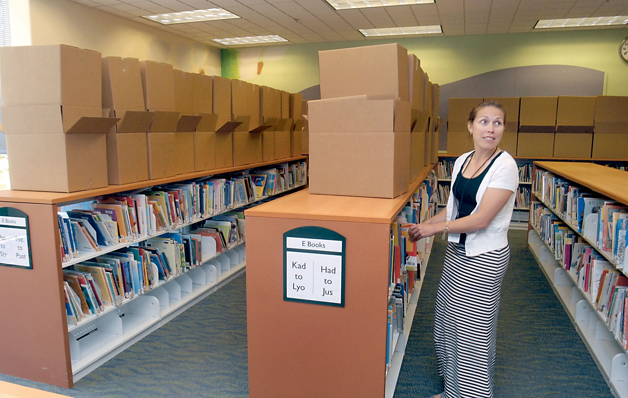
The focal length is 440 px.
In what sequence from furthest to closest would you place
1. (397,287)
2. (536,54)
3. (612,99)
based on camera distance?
(536,54) → (612,99) → (397,287)

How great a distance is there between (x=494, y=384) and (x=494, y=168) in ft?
4.22

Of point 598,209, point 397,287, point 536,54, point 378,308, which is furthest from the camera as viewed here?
point 536,54

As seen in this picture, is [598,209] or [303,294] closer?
[303,294]

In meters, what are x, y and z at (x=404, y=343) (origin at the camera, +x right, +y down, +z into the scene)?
(0.55, 0.87, 2.66)

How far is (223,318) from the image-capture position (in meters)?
3.25

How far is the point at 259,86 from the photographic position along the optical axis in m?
4.43

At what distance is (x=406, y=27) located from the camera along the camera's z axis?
23.1 feet

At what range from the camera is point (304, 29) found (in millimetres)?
7180

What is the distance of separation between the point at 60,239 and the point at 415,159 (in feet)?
6.85

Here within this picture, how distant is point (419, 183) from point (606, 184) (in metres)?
1.14

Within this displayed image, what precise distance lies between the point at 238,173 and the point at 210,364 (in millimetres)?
2279

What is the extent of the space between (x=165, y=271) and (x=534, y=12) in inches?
226

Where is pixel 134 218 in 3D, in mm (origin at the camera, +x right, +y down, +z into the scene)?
(-1155, 128, 2824)

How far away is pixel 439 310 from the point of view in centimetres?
221

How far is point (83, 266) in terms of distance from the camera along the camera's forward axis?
2631mm

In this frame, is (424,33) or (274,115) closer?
(274,115)

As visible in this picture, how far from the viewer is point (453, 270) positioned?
207 cm

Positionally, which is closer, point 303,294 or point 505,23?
point 303,294

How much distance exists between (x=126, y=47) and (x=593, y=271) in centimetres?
647

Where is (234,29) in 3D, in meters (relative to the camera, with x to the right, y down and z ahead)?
(-1.28, -2.73, 7.07)

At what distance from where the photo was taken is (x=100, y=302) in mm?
2604

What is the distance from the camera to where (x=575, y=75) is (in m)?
7.05
